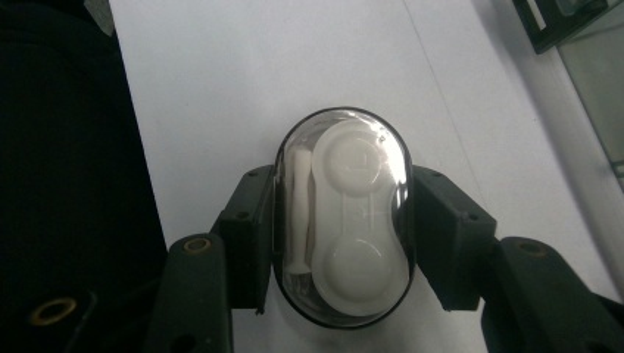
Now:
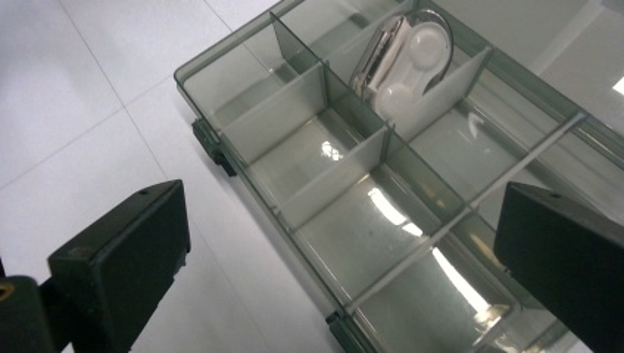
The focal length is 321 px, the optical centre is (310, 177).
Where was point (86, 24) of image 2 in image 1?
out of view
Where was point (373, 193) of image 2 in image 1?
out of view
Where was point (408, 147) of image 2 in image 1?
out of view
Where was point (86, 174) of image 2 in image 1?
out of view
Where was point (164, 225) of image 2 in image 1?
on the gripper
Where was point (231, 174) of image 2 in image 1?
[542, 47]
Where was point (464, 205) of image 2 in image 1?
out of view
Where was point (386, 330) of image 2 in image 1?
out of view
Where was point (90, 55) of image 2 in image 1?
out of view
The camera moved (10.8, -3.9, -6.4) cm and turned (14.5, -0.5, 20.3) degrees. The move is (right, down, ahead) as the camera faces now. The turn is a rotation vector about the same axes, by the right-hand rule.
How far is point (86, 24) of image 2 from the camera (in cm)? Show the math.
In image 1: out of view, so can't triangulate
Depth ≈ 25.2 cm
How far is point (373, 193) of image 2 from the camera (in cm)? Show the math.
In image 1: out of view, so can't triangulate
Depth ≈ 17.2 cm
